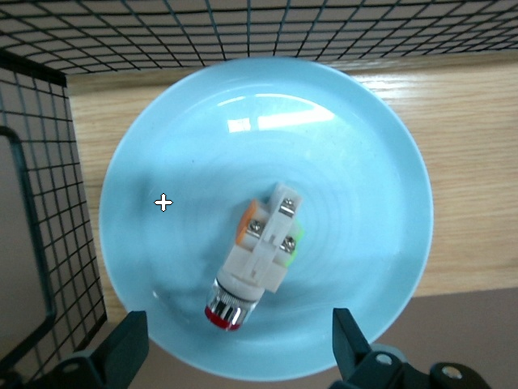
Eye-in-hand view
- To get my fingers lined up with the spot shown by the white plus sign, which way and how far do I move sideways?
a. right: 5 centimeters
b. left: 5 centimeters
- b
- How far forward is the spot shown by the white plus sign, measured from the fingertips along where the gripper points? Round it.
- 2 centimeters
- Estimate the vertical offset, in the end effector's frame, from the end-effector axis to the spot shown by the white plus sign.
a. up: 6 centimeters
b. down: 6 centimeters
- a
